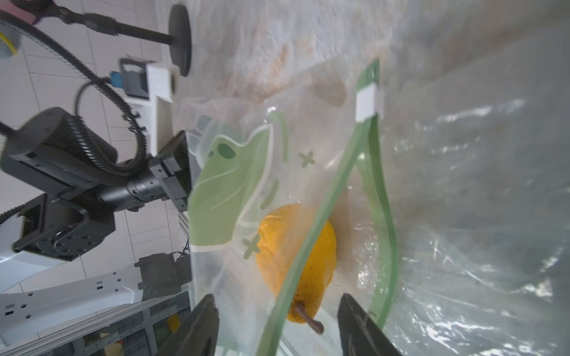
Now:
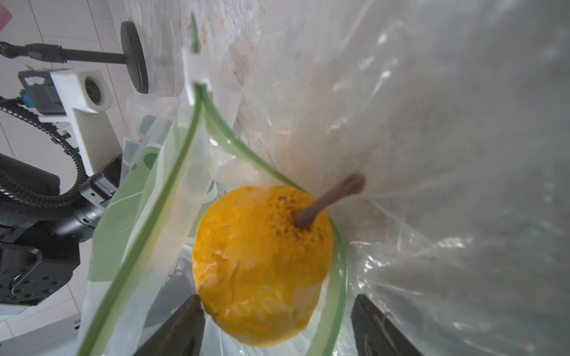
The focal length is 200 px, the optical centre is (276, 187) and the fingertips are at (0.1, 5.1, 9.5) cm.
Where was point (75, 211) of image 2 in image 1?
[129, 181]
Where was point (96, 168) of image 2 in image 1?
[158, 149]
